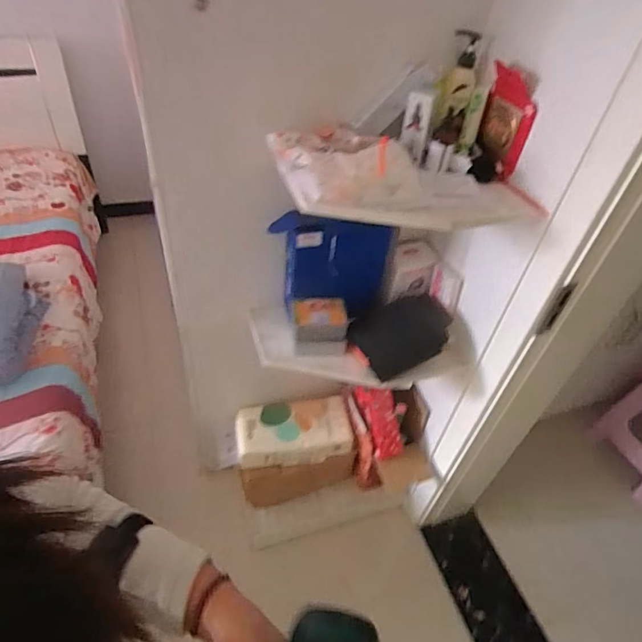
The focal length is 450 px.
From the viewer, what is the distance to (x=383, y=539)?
1587 millimetres

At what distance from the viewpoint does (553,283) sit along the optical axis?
81.2 cm

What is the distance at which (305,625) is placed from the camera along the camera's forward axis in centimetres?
36.5

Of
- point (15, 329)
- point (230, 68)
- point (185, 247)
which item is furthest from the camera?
point (15, 329)

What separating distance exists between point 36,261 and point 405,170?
158.6 centimetres

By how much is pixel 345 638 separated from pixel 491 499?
1.664m

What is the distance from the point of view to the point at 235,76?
991 millimetres

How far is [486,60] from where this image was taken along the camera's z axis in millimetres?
838

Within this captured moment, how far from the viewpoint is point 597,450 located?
1783 mm

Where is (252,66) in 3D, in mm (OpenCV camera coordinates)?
(-146, -546, 974)

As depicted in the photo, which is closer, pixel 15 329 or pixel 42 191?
pixel 15 329

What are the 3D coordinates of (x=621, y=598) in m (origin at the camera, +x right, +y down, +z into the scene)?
(0.966, 0.894, 1.461)

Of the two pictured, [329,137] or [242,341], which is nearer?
[329,137]

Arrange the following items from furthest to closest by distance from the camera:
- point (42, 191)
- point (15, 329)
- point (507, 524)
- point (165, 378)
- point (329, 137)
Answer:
point (42, 191) > point (165, 378) > point (507, 524) > point (15, 329) > point (329, 137)

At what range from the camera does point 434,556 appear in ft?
5.000

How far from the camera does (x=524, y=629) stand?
52.14 inches

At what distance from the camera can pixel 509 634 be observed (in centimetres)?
132.7

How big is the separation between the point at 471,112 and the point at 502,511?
1.511 m

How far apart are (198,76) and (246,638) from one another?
1046 mm

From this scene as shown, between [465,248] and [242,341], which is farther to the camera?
[242,341]

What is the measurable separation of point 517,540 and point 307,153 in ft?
5.314

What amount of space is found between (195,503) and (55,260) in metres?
1.086

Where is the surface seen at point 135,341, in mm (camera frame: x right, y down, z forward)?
(-803, 88, 1963)
